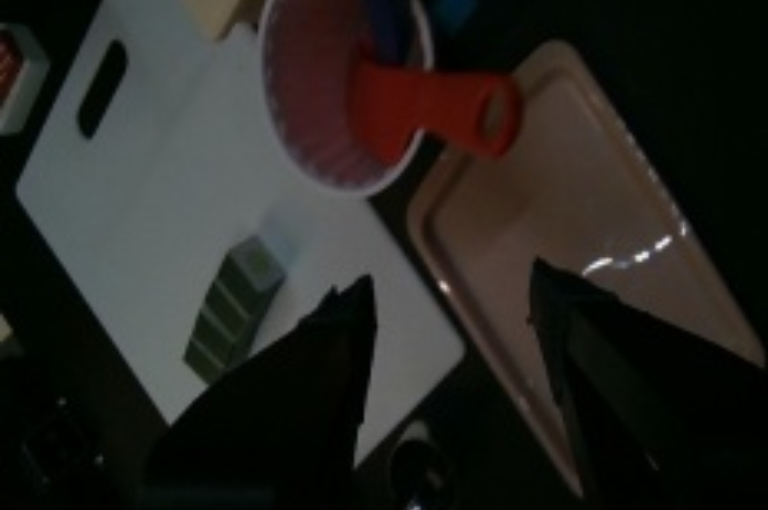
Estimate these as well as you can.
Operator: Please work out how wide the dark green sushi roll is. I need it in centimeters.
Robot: 4.2 centimetres.
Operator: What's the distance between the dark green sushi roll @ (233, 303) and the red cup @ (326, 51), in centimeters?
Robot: 19.4 centimetres.
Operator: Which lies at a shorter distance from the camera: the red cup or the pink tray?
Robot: The red cup.
